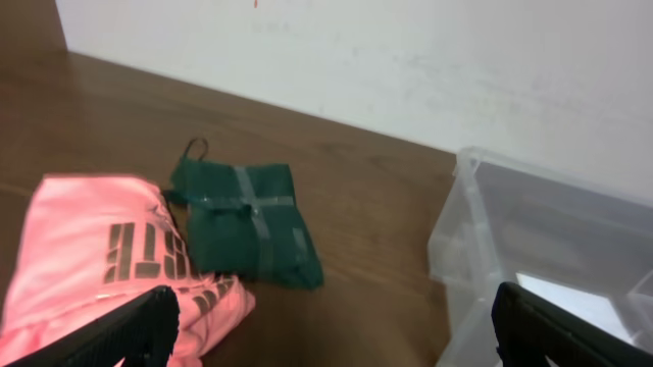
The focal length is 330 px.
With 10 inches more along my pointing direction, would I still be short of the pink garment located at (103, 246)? no
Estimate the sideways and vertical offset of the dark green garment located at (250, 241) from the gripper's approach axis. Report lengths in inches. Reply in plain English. It's 2.9 inches to the left and 4.3 inches down in the gripper's frame.
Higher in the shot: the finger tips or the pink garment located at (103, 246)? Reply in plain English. In the shot, the pink garment located at (103, 246) appears higher than the finger tips.
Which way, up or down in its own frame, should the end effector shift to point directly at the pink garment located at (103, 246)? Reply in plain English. To aim directly at the pink garment located at (103, 246), the end effector must shift, in its own frame, down.
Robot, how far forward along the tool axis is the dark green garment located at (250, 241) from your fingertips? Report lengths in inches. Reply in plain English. Approximately 7.2 inches.
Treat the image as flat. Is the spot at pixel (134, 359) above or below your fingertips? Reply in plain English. In the image, the spot at pixel (134, 359) is below the fingertips.
